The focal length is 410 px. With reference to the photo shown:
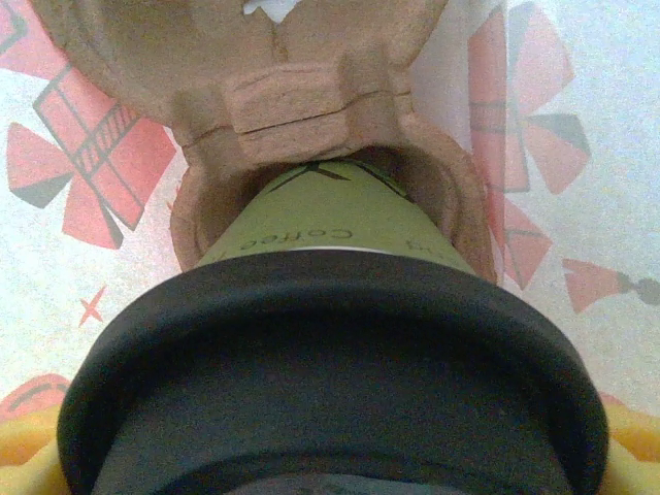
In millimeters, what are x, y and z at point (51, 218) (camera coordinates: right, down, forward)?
(-128, -15, 184)

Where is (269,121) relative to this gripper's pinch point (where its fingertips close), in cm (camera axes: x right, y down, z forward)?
(-2.2, -8.1, 4.8)

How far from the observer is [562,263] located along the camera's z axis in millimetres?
192

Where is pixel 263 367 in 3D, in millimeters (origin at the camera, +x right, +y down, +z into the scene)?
(-10, 18, 62)

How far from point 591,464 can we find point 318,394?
54mm

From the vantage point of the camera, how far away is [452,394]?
6.1 cm

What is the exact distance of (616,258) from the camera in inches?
7.49

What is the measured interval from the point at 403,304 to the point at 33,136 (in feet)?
0.583

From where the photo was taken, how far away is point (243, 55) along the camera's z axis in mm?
140

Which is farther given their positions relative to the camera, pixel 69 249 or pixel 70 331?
pixel 70 331

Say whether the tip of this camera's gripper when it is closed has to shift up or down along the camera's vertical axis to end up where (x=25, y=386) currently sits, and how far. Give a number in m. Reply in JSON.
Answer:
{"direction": "down", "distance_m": 0.046}

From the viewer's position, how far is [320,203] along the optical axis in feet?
0.331

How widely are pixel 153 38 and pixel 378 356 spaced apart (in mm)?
138

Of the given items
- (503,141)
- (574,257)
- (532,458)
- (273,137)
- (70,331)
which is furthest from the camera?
(70,331)

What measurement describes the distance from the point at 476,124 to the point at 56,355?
0.820 ft

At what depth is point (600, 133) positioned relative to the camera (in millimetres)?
161

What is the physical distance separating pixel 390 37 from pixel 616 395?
0.239 m

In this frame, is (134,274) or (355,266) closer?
(355,266)

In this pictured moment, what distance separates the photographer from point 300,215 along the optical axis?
0.308 feet

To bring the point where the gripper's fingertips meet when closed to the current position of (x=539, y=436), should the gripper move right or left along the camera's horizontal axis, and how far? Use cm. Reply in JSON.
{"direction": "right", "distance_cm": 3.4}

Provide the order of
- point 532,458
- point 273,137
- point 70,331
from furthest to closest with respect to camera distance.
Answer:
point 70,331 → point 273,137 → point 532,458

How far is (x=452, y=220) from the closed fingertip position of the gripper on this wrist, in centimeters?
9.1

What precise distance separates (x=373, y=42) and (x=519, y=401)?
0.382 ft

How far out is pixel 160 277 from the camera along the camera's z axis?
19.9 centimetres

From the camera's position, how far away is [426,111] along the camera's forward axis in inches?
6.25

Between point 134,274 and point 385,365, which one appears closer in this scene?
point 385,365

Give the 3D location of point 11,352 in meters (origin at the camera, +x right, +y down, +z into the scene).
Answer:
(-0.182, 0.057, 0.229)
